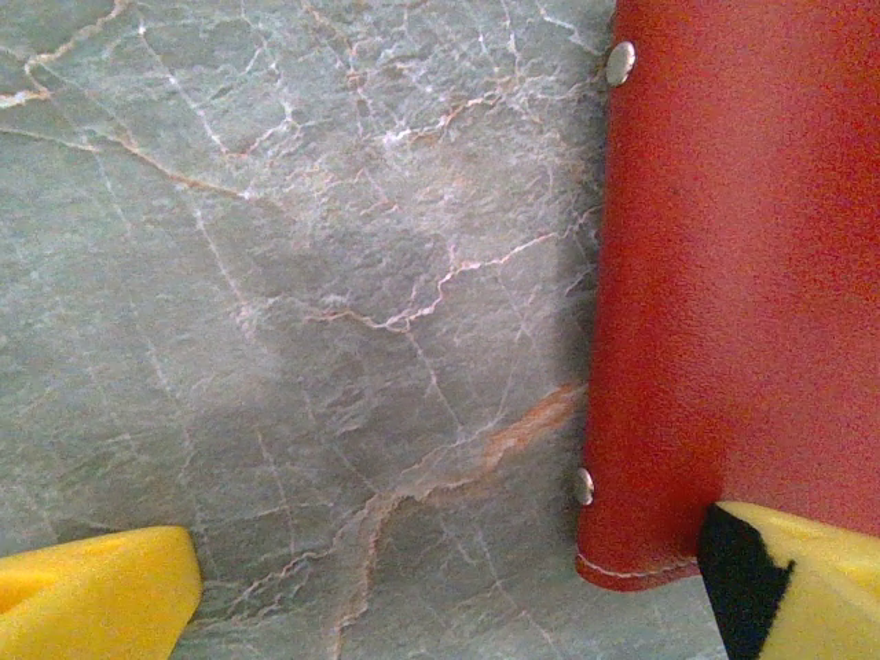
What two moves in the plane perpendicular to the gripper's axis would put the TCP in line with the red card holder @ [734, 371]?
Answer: To line the gripper up with the red card holder @ [734, 371] in its own frame, it should move 4.9 centimetres right and 2.7 centimetres up.
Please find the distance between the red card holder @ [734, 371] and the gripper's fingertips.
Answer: Measured from the fingertips, the red card holder is 5.6 centimetres away.
